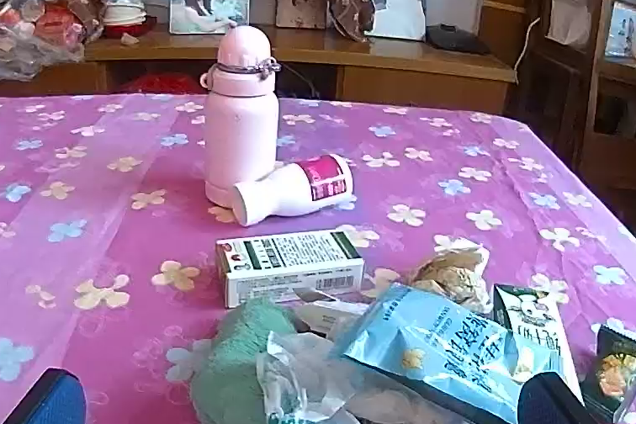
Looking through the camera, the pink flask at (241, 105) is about 0.44 m away.
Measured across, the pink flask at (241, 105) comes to 0.07 m.
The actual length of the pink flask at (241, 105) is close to 0.14 m.
